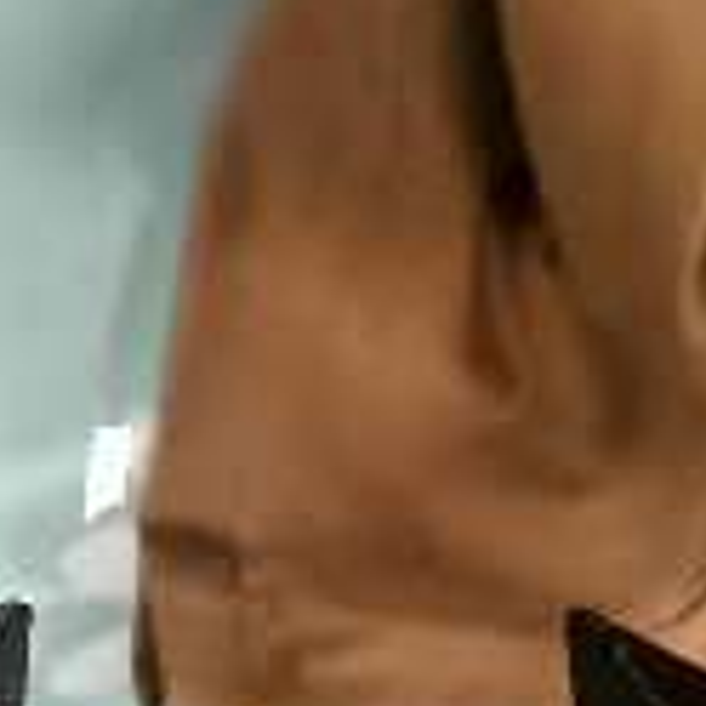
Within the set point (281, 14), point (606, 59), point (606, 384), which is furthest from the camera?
point (606, 384)

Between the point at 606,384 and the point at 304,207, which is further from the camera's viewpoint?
the point at 606,384

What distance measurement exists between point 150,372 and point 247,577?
4.5 centimetres

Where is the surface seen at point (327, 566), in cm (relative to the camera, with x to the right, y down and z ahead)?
(-0.4, 3.5, 22.2)

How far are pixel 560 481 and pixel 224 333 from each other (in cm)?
7.8

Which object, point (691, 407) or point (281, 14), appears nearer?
point (281, 14)

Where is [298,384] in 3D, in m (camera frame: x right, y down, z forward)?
(-0.008, 0.005, 0.202)

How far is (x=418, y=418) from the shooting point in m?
0.218

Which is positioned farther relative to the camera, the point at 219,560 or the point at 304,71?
the point at 219,560

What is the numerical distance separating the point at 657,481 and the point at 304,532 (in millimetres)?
72

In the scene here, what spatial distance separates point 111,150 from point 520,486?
0.335ft

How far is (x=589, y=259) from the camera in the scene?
0.726ft

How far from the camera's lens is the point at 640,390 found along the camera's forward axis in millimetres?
241

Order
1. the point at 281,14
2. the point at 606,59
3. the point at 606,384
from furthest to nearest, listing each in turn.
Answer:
the point at 606,384 → the point at 606,59 → the point at 281,14

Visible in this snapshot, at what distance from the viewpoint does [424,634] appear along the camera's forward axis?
0.789 ft

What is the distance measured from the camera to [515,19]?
0.190 m

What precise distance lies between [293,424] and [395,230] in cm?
3.3

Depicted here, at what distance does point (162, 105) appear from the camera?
16.8 cm

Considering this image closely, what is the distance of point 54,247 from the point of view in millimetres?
169

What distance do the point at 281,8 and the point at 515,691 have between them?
14.9 cm

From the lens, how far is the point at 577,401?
235 millimetres

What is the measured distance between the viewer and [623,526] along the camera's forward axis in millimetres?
251

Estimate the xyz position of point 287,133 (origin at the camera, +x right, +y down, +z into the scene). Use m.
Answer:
(-0.009, -0.028, 0.180)
